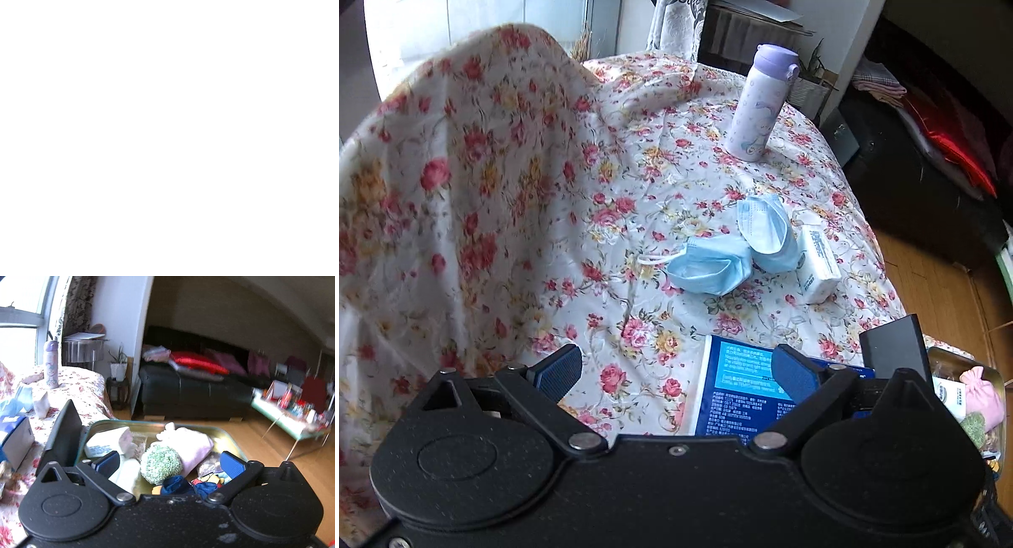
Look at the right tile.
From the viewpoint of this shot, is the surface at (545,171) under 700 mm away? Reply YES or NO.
YES
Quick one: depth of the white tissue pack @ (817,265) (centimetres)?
about 29.7 cm
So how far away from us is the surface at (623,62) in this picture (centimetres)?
about 52.2 cm
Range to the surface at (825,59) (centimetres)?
about 86.2 cm
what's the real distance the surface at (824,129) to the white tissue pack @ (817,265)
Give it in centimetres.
about 101.2 cm
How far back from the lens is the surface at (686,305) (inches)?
about 11.9 in
